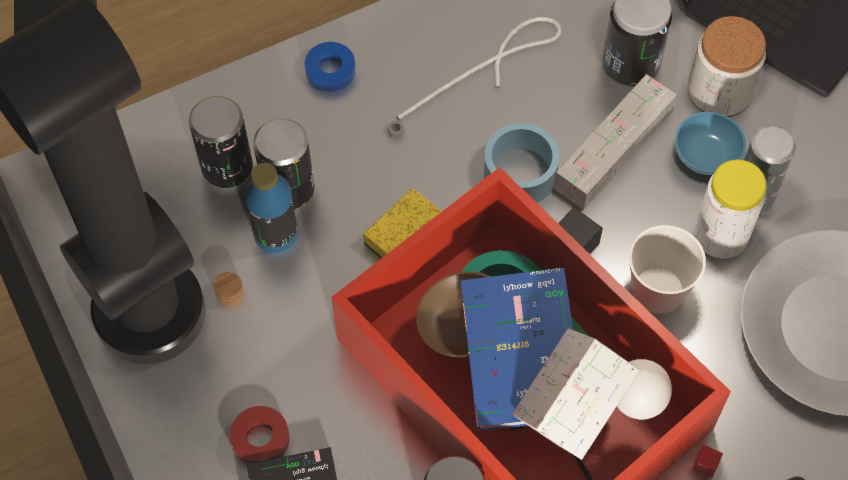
farthest of point 755,18 and the book near 511,337: point 755,18
the ball near 646,391 camera range (feet): 5.6
point 824,255/point 291,23 farther from lens: point 291,23
true distance the box near 576,392 to the book near 511,337 (feet): 0.5
distance from camera to point 752,275 (feet): 6.2
the box near 576,392 depth value (feet): 5.4
point 719,82 z distance from camera (feet): 6.4
distance between point 752,275 and the block near 707,461 (feet): 0.8
